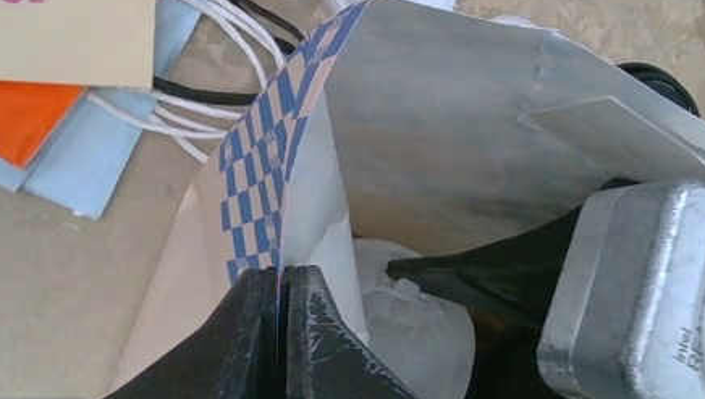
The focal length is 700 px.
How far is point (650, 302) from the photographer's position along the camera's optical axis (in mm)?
118

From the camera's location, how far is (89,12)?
1.102 ft

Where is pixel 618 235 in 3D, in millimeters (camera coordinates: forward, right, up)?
(128, 48, -6)

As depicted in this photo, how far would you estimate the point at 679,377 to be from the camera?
0.386ft

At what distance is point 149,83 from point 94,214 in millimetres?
74

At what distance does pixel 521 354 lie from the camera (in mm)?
283

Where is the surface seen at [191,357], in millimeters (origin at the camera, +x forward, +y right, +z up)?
(92, -21, -21)

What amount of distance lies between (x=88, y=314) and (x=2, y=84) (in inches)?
4.77

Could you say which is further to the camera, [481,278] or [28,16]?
[28,16]

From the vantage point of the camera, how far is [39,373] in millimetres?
338

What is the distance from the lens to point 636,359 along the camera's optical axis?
0.379ft

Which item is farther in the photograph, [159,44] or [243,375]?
[159,44]

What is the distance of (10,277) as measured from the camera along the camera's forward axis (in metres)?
0.338

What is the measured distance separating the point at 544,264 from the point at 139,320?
0.728 feet

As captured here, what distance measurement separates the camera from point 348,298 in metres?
0.166

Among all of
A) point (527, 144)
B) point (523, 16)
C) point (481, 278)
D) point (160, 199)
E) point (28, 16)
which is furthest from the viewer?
point (523, 16)

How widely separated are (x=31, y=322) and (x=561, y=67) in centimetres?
29.0

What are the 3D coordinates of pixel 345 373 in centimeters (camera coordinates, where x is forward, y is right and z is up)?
(8.8, -0.1, -2.2)

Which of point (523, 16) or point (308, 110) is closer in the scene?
point (308, 110)

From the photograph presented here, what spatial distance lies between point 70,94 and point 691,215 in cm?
29.2

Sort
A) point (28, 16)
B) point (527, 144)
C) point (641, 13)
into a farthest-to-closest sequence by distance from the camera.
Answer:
point (641, 13), point (28, 16), point (527, 144)

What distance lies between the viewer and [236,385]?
0.083 m

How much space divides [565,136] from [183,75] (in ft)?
0.851
